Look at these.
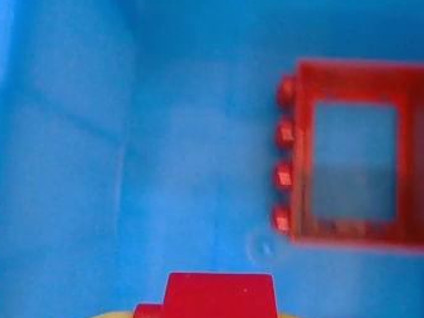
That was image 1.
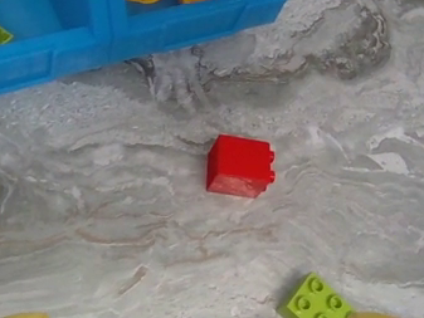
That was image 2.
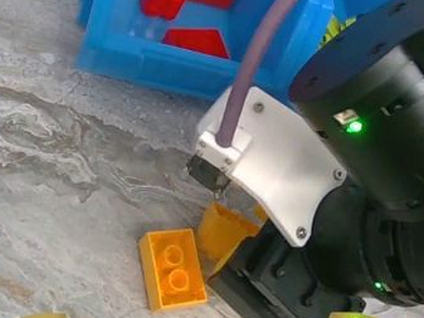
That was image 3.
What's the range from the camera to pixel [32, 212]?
approx. 30.8 cm
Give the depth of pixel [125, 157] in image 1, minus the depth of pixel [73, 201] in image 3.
-12.2 cm
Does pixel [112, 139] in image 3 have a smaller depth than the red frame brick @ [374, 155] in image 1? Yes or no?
no
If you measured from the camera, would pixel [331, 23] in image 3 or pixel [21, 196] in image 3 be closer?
pixel [21, 196] in image 3
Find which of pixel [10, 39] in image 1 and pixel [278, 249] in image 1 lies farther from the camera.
pixel [278, 249] in image 1
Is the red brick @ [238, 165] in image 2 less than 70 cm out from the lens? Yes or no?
yes
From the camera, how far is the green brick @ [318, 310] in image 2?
approx. 32.4 cm
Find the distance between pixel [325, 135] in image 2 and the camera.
approx. 41.3 cm
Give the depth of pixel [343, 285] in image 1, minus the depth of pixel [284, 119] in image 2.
-21.2 cm
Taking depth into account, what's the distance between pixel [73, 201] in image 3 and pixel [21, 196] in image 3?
approx. 3.3 cm
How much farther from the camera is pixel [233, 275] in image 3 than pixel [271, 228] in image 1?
6.9 cm
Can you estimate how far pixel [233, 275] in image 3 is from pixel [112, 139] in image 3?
approx. 14.3 cm
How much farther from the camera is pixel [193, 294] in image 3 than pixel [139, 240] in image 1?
11.2 cm
